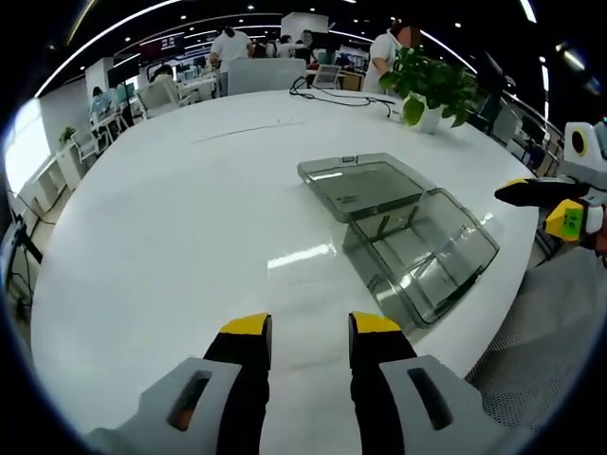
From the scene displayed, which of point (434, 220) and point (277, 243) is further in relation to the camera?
point (434, 220)

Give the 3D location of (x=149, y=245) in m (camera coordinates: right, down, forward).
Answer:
(-0.192, 0.023, 0.185)

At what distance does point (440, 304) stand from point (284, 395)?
16.6 cm

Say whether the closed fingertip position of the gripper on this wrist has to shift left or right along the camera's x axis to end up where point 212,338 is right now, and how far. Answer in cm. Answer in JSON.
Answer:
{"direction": "left", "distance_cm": 8.2}

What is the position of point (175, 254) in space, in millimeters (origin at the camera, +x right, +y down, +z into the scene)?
(-144, 30, 182)

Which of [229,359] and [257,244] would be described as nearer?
[229,359]

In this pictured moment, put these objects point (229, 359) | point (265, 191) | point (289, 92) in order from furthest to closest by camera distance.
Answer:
point (289, 92) > point (265, 191) > point (229, 359)

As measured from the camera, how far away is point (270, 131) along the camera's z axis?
16.28 inches

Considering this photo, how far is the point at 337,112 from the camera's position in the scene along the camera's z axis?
0.566m

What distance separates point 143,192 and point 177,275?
204 mm

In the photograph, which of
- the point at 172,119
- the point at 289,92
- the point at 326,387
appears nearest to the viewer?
the point at 326,387

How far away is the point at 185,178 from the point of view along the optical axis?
27.8 cm

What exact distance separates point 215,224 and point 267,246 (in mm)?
72

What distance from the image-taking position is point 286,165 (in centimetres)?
30.7

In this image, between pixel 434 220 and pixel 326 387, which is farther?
pixel 434 220

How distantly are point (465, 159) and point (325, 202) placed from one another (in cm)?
54.8

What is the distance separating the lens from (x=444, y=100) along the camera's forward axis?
0.422m

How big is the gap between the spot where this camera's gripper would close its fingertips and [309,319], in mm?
40

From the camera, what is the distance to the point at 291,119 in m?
0.480

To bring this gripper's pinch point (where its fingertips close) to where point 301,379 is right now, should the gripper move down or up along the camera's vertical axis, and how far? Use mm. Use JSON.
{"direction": "down", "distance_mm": 55}

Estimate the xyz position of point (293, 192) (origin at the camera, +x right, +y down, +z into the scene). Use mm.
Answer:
(-19, -45, 260)

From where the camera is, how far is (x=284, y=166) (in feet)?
1.002

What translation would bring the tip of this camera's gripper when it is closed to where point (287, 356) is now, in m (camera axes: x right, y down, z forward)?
(-0.019, 0.041, 0.014)

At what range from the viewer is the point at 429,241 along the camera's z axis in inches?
8.45

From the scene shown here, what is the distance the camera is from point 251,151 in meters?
0.341

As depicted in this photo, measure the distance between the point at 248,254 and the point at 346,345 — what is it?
0.407 ft

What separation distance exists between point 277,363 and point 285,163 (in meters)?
0.279
